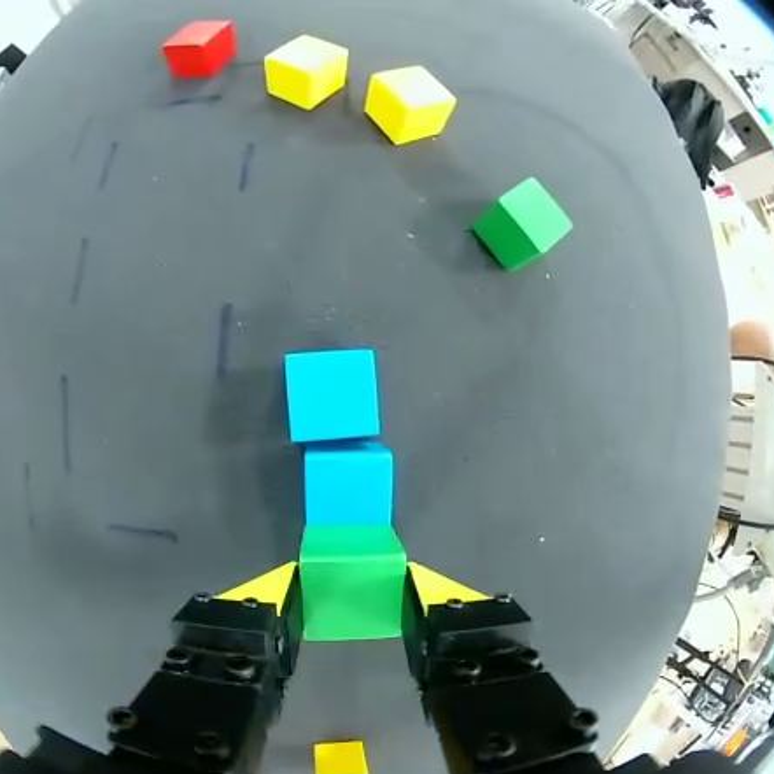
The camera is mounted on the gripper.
the blue cube at pixel x=331, y=384 width (millimeters) = 30
Distance (the blue cube at pixel x=331, y=384, the green cube at pixel x=522, y=223) (millimeters) = 105
depth of the green cube at pixel x=522, y=223 (millimeters) = 124
depth at the blue cube at pixel x=331, y=384 (millimeters) = 122
